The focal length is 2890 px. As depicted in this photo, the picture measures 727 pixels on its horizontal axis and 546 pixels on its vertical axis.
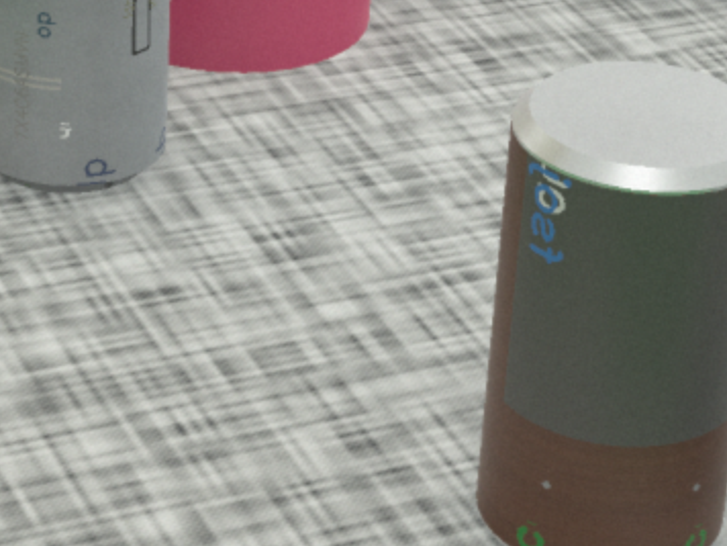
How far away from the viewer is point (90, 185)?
35.68 inches

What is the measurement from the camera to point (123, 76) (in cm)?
89.2

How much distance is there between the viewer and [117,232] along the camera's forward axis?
2.928 feet

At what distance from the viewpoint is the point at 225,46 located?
0.987 meters

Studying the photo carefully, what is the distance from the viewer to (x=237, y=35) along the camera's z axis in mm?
985

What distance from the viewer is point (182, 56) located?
991 millimetres

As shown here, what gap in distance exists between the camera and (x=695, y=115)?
713 millimetres

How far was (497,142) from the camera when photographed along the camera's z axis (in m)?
0.959

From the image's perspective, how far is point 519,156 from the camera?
0.706 metres
